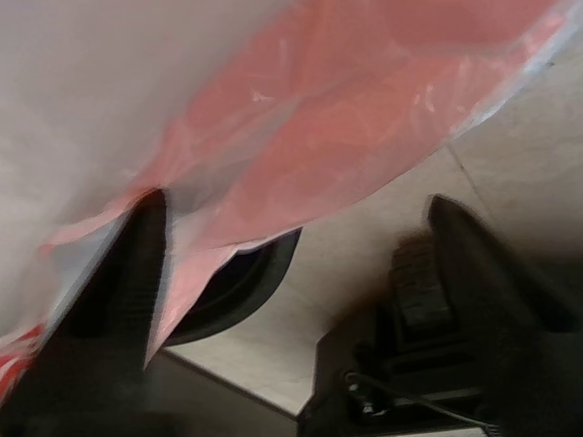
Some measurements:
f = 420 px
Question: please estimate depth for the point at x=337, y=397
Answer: Estimated at 479 mm.

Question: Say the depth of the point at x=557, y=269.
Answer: It's roughly 561 mm from the lens.

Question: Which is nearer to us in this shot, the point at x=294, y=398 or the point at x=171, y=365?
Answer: Should be the point at x=171, y=365.

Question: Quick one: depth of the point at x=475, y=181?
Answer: I'd say 495 mm.

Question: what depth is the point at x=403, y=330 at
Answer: The camera is 495 mm from the point at x=403, y=330.

